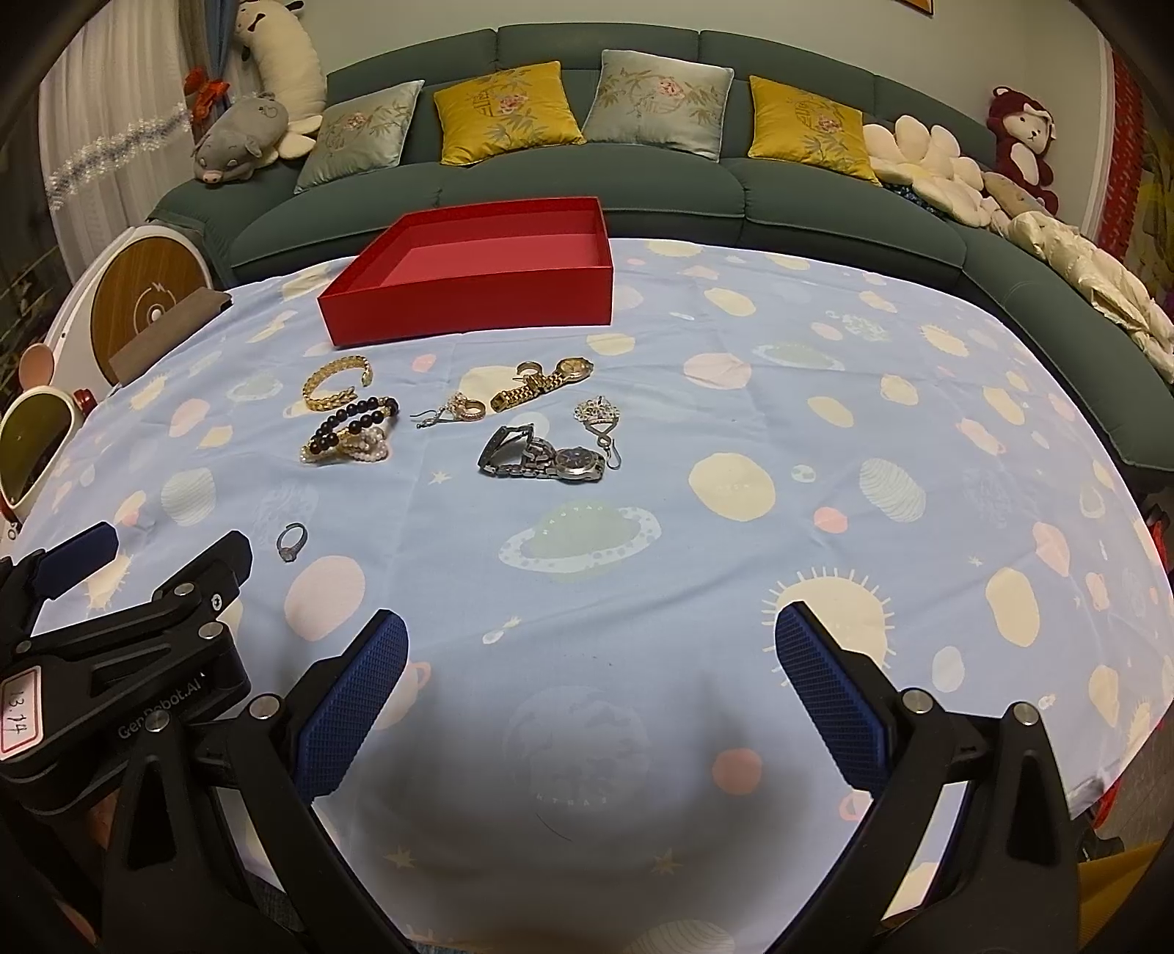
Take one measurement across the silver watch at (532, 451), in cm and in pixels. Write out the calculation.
Physical size ~ 6.2 cm
Edges: (484, 448), (602, 457)
Apparent size = sqrt((602 - 484)**2 + (457 - 448)**2) = 118 px
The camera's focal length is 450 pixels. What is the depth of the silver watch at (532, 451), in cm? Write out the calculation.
Distance = focal length * physical size / apparent size = 450 * 6.2 / 118 = 23.6 cm
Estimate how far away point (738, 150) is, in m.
1.07
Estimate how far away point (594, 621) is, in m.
0.18
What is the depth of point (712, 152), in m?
1.03
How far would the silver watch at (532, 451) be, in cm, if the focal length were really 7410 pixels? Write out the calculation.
Distance = focal length * physical size / apparent size = 7410 * 6.2 / 118 = 389.3 cm
